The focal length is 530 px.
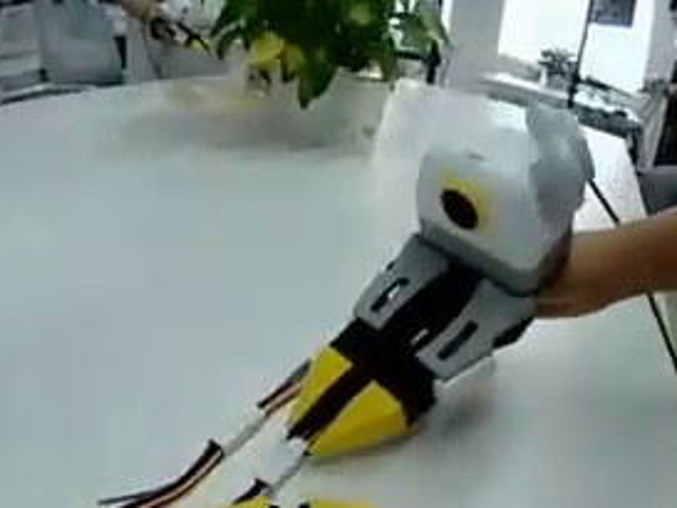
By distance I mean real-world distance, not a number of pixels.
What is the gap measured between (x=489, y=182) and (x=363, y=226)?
30.7cm

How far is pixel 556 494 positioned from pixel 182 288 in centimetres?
29.1

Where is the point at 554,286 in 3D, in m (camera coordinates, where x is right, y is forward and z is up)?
(0.122, 0.278, -0.018)

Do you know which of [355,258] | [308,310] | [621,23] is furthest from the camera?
[621,23]

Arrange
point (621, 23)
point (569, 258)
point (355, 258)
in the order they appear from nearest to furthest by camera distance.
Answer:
point (569, 258) → point (355, 258) → point (621, 23)

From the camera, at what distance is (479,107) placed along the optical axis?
4.969 feet

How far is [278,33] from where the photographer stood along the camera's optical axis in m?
0.702

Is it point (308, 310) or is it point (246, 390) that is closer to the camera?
point (246, 390)

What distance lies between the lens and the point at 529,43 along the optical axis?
4.726 m

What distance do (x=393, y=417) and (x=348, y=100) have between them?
610 mm

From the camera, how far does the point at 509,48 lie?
15.847 ft

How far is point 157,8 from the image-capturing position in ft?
4.144

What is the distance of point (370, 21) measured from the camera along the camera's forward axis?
0.697 m

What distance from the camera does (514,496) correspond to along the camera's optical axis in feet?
0.784

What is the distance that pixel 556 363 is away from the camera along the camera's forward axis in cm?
35.3

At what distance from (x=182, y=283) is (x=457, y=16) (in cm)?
537.7

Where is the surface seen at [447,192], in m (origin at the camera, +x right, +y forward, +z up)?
(0.052, 0.246, 0.030)

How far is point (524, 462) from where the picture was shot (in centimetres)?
26.3

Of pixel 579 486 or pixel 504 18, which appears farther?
pixel 504 18

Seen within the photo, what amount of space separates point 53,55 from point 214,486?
8.459ft

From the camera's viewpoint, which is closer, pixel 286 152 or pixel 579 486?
pixel 579 486

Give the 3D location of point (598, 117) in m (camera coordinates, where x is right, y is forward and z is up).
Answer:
(1.746, 3.098, 0.901)

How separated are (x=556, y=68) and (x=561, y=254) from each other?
458.6 centimetres
